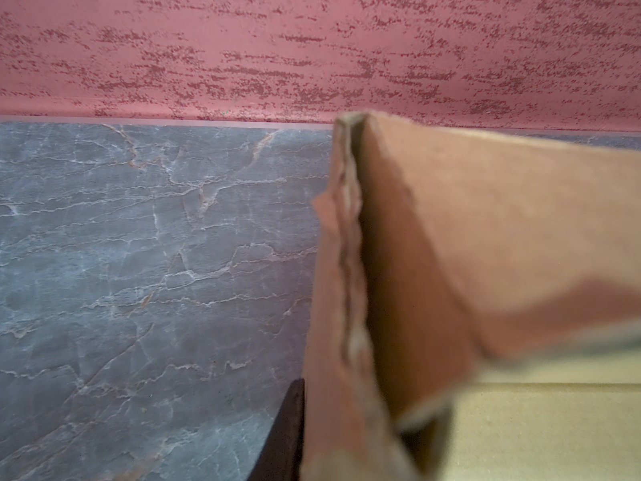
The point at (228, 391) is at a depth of 165 mm.
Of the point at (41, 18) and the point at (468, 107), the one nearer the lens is the point at (41, 18).
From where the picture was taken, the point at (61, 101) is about 270 mm away.
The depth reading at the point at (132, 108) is 282 mm.
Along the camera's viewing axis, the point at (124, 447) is 149 mm out.
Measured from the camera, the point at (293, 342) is 182 mm away.
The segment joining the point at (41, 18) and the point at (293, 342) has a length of 303 mm.
